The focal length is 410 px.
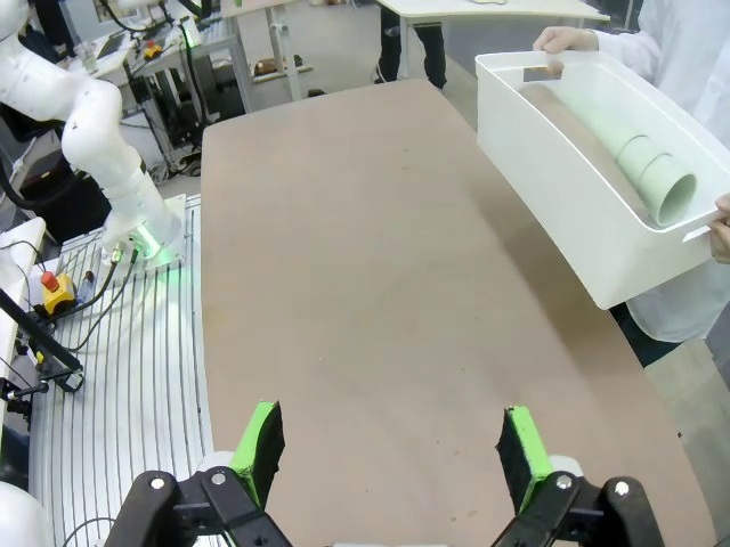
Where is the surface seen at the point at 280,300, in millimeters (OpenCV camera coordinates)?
(-129, 17, 613)

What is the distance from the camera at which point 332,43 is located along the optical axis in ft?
10.61

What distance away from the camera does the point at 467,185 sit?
73.2 centimetres

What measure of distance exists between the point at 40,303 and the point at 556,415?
1152 millimetres

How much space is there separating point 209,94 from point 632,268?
2.98 metres

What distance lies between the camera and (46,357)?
2.268 ft

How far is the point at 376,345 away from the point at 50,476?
714 millimetres

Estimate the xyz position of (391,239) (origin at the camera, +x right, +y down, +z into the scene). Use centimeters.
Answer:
(4.4, -8.1, 66.5)

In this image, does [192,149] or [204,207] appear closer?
[204,207]

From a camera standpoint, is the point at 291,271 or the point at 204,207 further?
the point at 204,207

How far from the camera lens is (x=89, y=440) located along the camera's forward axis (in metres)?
0.63

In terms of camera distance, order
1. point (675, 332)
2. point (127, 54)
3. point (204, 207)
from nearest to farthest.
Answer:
point (675, 332), point (204, 207), point (127, 54)

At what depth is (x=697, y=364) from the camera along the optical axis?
1.35 m

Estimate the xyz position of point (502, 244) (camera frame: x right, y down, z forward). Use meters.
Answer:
(0.226, -0.074, 0.641)

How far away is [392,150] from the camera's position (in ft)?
2.67

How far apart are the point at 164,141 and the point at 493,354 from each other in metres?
2.41

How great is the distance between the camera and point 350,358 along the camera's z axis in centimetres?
54.7

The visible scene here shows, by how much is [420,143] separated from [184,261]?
0.59 metres

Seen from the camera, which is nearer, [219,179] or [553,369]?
[553,369]

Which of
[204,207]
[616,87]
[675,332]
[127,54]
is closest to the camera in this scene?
[616,87]

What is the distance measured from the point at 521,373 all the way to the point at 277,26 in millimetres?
2149

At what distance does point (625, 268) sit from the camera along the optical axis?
1.138 ft

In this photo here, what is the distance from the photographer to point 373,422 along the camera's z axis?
1.614 ft
